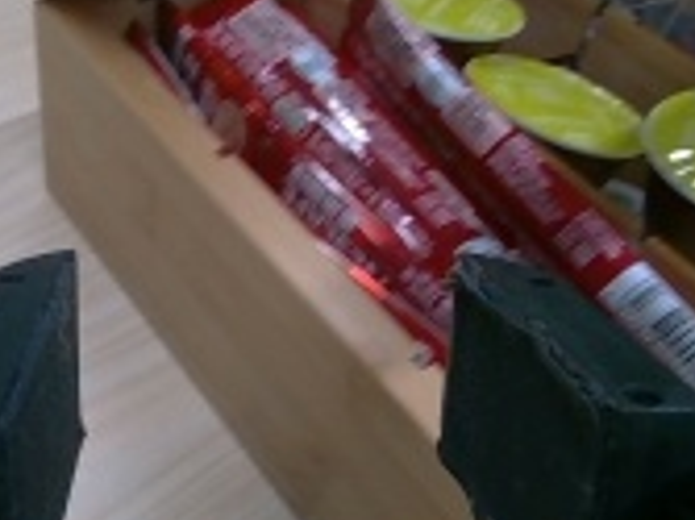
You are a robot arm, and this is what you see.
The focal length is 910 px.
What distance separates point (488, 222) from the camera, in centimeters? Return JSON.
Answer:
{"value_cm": 23.7}
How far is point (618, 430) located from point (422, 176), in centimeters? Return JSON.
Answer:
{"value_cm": 16.1}
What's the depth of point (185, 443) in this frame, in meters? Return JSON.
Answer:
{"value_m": 0.243}
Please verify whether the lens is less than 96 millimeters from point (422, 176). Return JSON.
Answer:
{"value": false}
